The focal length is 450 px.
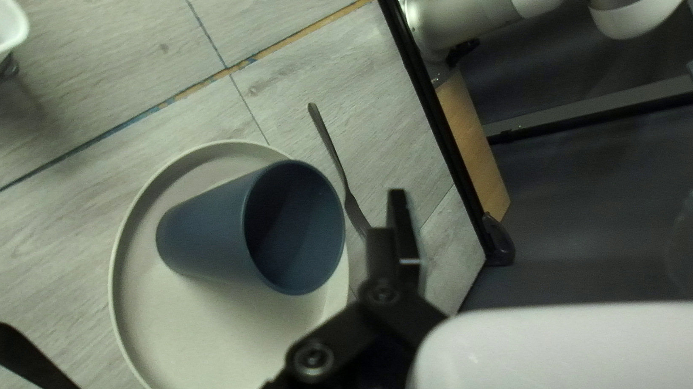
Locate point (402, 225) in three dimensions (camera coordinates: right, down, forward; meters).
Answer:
(0.015, 0.009, 0.127)

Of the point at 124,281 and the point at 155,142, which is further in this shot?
the point at 155,142

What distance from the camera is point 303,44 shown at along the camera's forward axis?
53.6cm

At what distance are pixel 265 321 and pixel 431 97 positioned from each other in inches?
16.64

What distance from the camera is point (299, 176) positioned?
0.330m

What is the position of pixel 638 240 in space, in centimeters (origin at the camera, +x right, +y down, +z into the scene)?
(42.8, 6.7, 66.9)

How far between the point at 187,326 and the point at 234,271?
13.2cm

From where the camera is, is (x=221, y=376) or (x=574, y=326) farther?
(x=221, y=376)

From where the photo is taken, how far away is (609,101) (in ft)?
2.877

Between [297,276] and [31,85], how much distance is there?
0.775ft

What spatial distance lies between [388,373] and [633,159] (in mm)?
840

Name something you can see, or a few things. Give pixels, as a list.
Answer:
- cup (244,228)

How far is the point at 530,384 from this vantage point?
0.071 metres

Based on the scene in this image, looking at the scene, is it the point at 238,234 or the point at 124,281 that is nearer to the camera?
the point at 238,234

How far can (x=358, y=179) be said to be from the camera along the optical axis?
57.8cm

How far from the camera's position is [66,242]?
1.110 feet

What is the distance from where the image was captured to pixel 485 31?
0.651m

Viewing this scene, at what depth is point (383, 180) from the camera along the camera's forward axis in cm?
61.5
